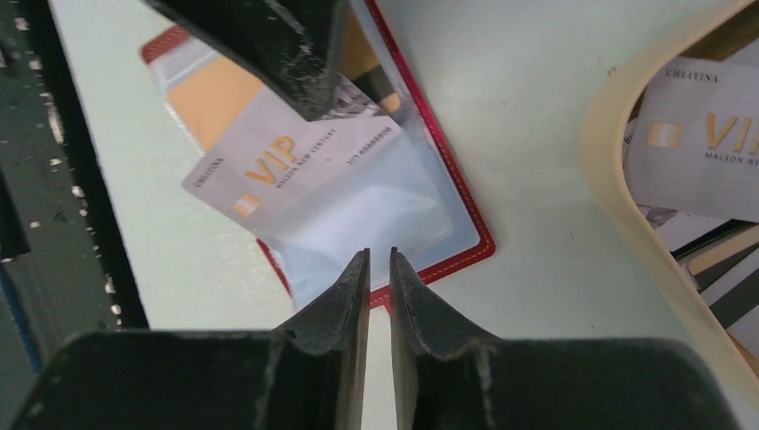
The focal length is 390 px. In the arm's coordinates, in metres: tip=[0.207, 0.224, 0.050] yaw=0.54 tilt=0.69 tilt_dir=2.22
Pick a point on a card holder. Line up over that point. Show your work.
Card holder: at (207, 85)
Spot straight below the gripper: (385, 235)
Error right in the image: about -0.073 m
Error up in the image: about 0.066 m
Image right, in the arm's axes = (cos(yaw), sin(yaw)) = (cos(0.54), sin(0.54)) = (0.858, 0.514)
Image up, in the arm's axes = (-sin(yaw), cos(yaw)) = (-0.514, 0.858)
Move = error right * image right + error up * image up = -0.073 * (0.858, 0.514) + 0.066 * (-0.514, 0.858) = (-0.097, 0.019) m
New position = tip + move = (0.207, 0.224) + (-0.097, 0.019) = (0.110, 0.243) m
Length of the move = sqrt((-0.097)^2 + 0.019^2) = 0.099 m
Lined up before the move (within 0.02 m)? 0.099 >= 0.02, so no
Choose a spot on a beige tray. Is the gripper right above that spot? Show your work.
Beige tray: at (612, 107)
Spot straight below the gripper: (385, 235)
Error right in the image: about 0.083 m
Error up in the image: about 0.057 m
Image right, in the arm's axes = (cos(yaw), sin(yaw)) = (cos(0.54), sin(0.54)) = (0.858, 0.514)
Image up, in the arm's axes = (-sin(yaw), cos(yaw)) = (-0.514, 0.858)
Move = error right * image right + error up * image up = 0.083 * (0.858, 0.514) + 0.057 * (-0.514, 0.858) = (0.042, 0.092) m
New position = tip + move = (0.207, 0.224) + (0.042, 0.092) = (0.249, 0.316) m
Length of the move = sqrt(0.042^2 + 0.092^2) = 0.101 m
Lined up (within 0.02 m)? 0.101 >= 0.02, so no
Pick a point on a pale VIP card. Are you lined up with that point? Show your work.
Pale VIP card: at (691, 174)
Spot straight below the gripper: (385, 235)
Error right in the image: about 0.117 m
Error up in the image: about 0.034 m
Image right, in the arm's axes = (cos(yaw), sin(yaw)) = (cos(0.54), sin(0.54)) = (0.858, 0.514)
Image up, in the arm's axes = (-sin(yaw), cos(yaw)) = (-0.514, 0.858)
Move = error right * image right + error up * image up = 0.117 * (0.858, 0.514) + 0.034 * (-0.514, 0.858) = (0.083, 0.089) m
New position = tip + move = (0.207, 0.224) + (0.083, 0.089) = (0.290, 0.313) m
Length of the move = sqrt(0.083^2 + 0.089^2) = 0.122 m
Lined up (within 0.02 m)? 0.122 >= 0.02, so no
